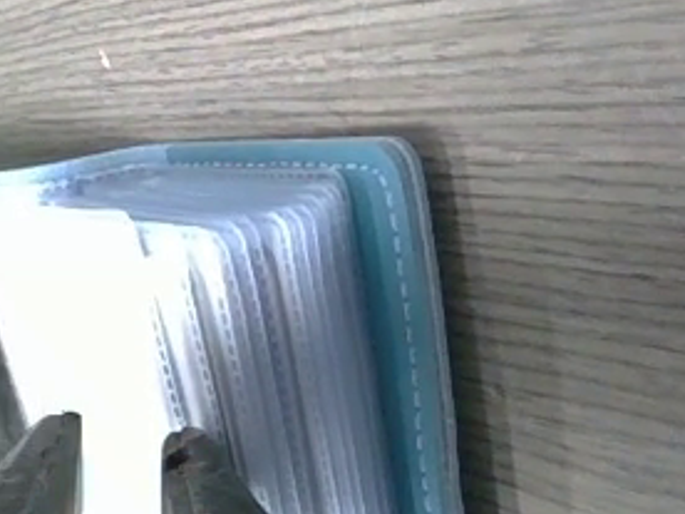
camera depth of the point at (214, 93) - 16.8 cm
the point at (271, 13) distance from viewpoint - 15.3 cm
estimated depth of the point at (105, 85) - 19.2 cm
nearer the camera, the point at (681, 68) or the point at (50, 405) - the point at (681, 68)
depth at the point at (115, 120) - 19.3 cm
depth to the point at (179, 264) - 13.6 cm
